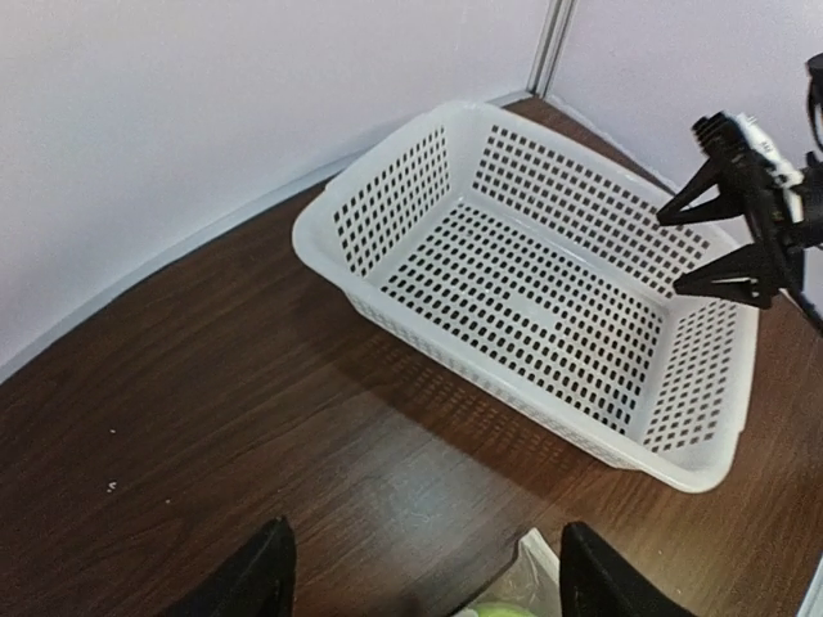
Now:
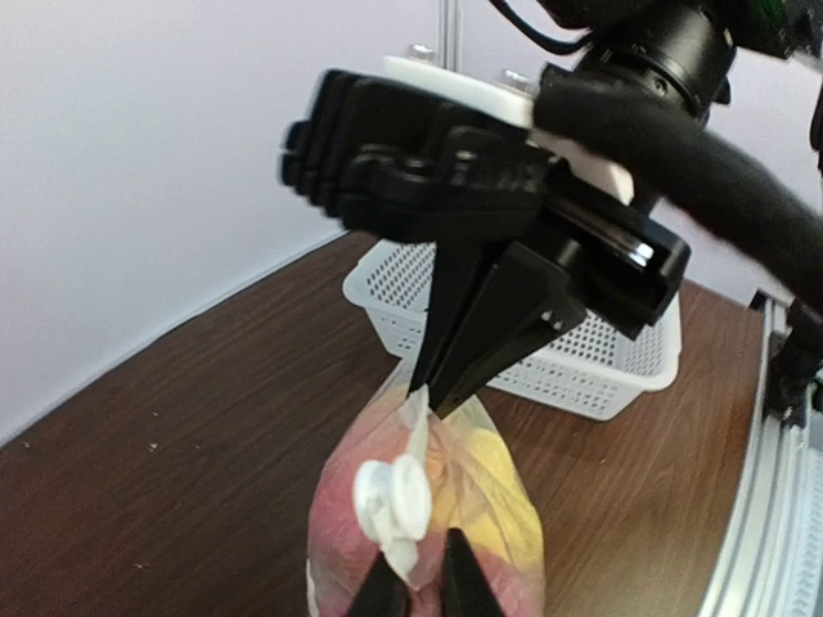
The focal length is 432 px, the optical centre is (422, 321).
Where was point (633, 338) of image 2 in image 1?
moved
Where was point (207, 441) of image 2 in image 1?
[181, 496]
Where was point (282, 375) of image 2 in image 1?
[288, 399]
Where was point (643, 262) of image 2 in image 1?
moved
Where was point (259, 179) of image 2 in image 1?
[283, 62]
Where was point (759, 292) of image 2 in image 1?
out of view
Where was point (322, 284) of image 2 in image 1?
hidden
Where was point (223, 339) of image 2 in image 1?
[208, 313]
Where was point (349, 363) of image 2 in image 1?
[389, 392]
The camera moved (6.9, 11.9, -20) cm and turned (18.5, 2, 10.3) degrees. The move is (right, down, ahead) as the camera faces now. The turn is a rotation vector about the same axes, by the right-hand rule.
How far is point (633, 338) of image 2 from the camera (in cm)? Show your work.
In image 1: it moved, so can't triangulate
Depth ≈ 15.2 cm
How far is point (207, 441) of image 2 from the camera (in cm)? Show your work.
In image 1: (181, 496)
Lens distortion: too large to triangulate
Depth ≈ 41.1 cm
